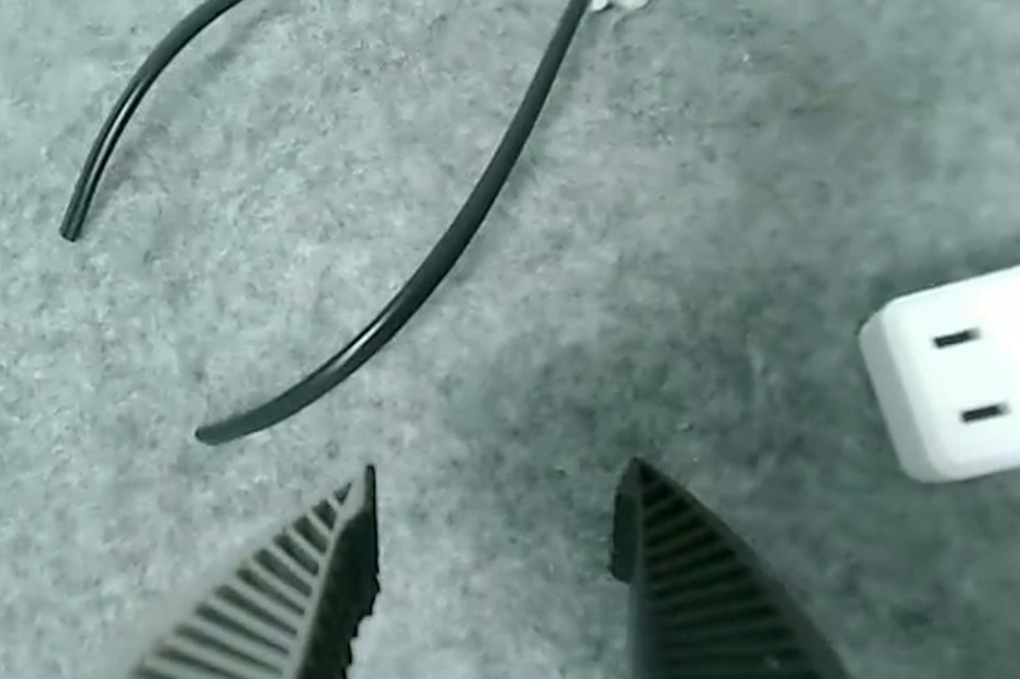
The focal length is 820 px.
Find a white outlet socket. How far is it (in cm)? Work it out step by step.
Location: (973, 388)
Edges: (950, 284), (996, 470)
Apparent span = sqrt((996 - 950)^2 + (470 - 284)^2) = 192 px
Physical span: about 3.0 cm
Depth = focal length * physical span / apparent span = 820 * 3.0 / 192 = 12.8 cm
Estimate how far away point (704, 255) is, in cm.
15.8
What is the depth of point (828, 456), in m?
0.146
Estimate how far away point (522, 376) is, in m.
0.161
